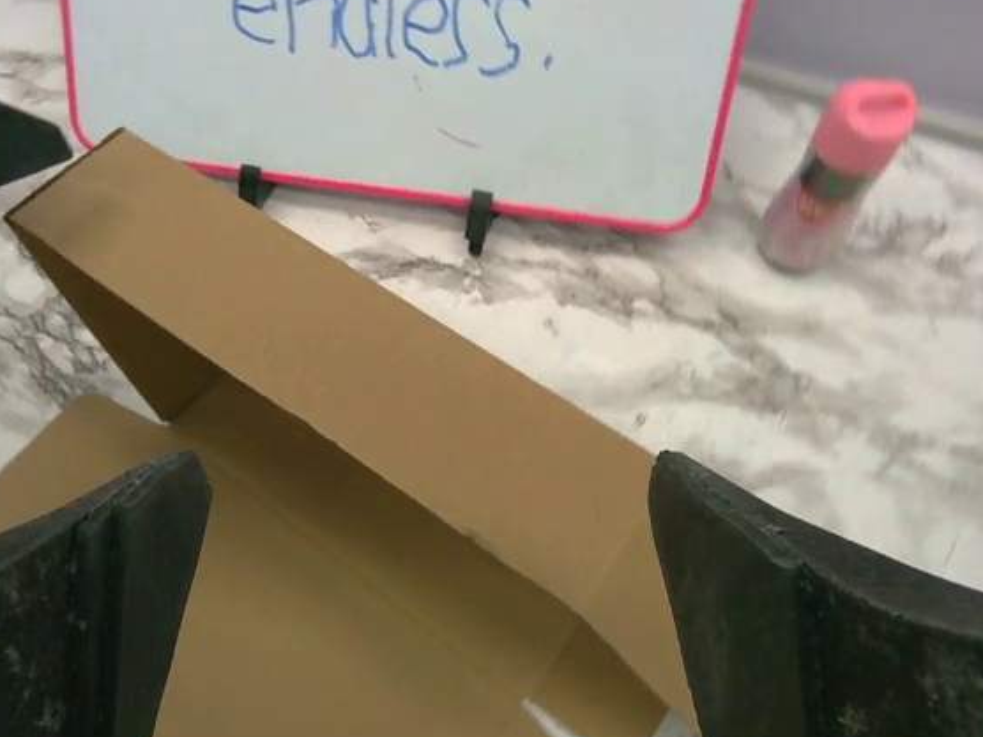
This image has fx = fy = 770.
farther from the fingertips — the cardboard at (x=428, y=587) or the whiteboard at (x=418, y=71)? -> whiteboard
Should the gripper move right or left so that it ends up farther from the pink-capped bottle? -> left
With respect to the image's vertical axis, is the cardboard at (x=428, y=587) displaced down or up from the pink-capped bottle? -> down
